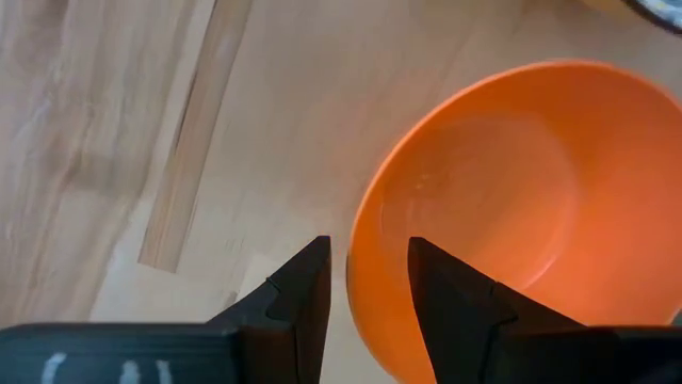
From this vantage point, how far off is the spot at pixel (370, 83) in mm?
=> 131 mm
Would you say the spot at pixel (610, 305) lies more than 290 mm from where the camera is?
=> No
Tell me the distance from the viewpoint to the spot at pixel (16, 220). Report lengths in mm.
=> 129 mm
Tell me the distance between the spot at pixel (370, 83) and the spot at pixel (74, 228). Report lengths in mm.
=> 128 mm
Estimate depth: the spot at pixel (464, 93). Report lengths in mm.
=> 126 mm
Does the gap between the lens and the spot at pixel (422, 222) exceed 90 mm?
=> Yes
Looking at this photo, what's the depth of the spot at pixel (74, 228) in mm?
=> 133 mm
